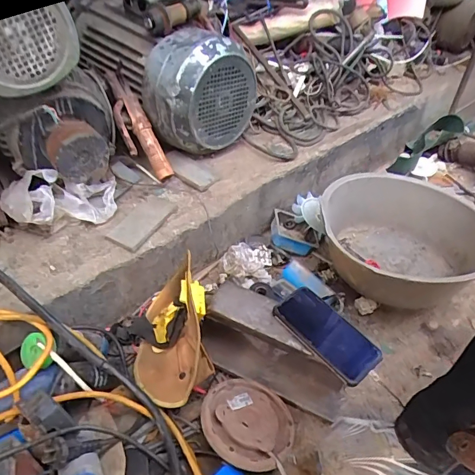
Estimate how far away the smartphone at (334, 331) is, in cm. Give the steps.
Edge pixels: (285, 298), (369, 372)
Physical span across the line of sight: about 17.3 cm
Apparent span = sqrt((369 - 285)^2 + (372 - 298)^2) = 112 px
Focal length: about 420 px
Depth = focal length * physical span / apparent span = 420 * 17.3 / 112 = 64.9 cm
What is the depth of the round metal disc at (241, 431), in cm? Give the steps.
Edge pixels: (200, 423), (294, 423)
Physical span across the line of sight: about 14.2 cm
Apparent span = 294 - 200 = 94 px
Depth = focal length * physical span / apparent span = 420 * 14.2 / 94 = 63.4 cm
